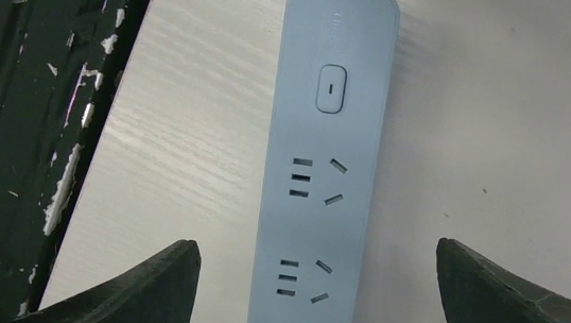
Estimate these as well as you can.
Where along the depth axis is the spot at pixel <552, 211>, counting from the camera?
Around 20.0 centimetres.
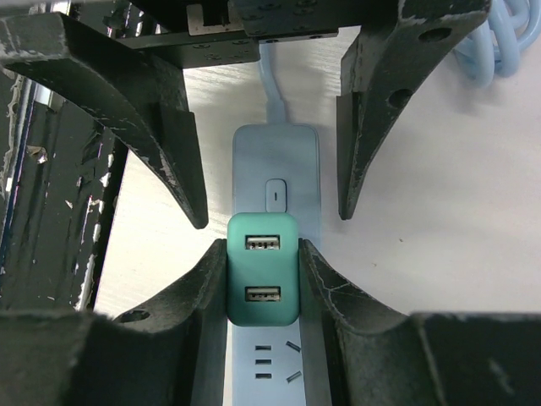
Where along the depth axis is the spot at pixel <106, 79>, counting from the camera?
Around 10.3 centimetres.
